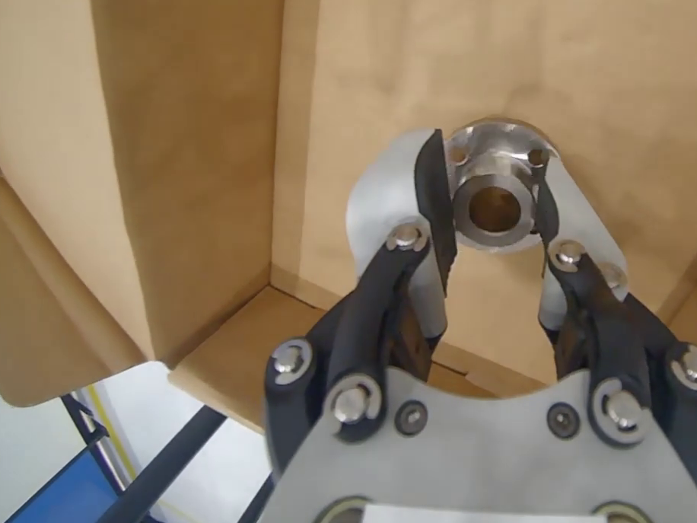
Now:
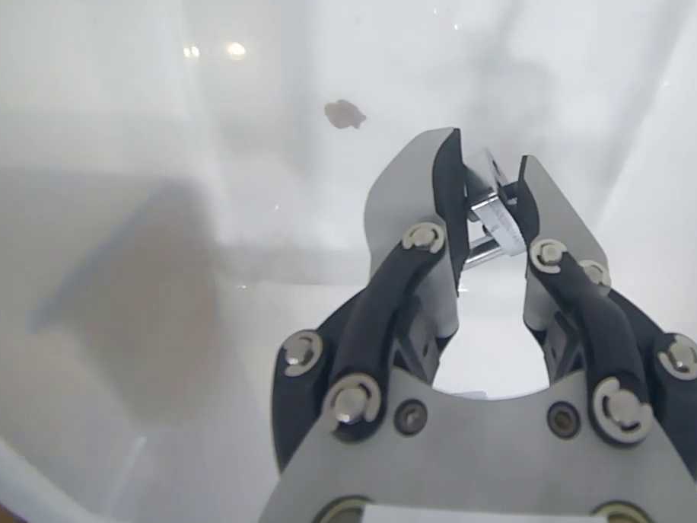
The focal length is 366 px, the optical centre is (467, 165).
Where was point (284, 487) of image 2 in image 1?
on the gripper
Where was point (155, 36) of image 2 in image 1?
out of view
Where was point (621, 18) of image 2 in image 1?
out of view
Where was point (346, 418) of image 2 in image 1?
on the gripper
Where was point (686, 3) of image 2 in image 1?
out of view
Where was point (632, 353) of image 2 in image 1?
on the gripper
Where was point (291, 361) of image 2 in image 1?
on the gripper
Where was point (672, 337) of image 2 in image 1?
on the gripper
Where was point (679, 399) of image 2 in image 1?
on the gripper
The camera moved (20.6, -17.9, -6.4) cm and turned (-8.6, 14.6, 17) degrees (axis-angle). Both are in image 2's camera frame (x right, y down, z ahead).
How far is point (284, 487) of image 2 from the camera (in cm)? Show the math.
Match in image 1: it moves with the camera, so can't triangulate
Estimated depth ~ 5.1 cm
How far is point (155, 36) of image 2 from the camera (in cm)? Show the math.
Match in image 1: out of view, so can't triangulate
Estimated depth ~ 11.2 cm
